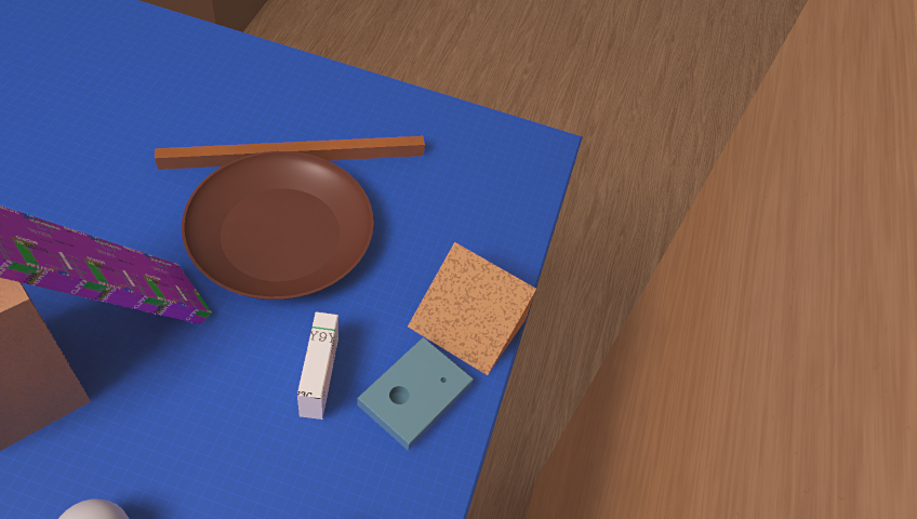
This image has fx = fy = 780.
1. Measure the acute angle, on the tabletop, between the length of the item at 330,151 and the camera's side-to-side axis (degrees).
10
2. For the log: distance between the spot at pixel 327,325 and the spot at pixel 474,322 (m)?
0.107
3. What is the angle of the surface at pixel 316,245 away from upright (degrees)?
90
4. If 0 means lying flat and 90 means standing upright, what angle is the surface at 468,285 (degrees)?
37
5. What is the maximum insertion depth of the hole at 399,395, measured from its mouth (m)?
0.010
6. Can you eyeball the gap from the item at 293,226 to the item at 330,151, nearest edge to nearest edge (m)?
0.006
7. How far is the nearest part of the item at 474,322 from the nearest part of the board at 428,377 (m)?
0.007
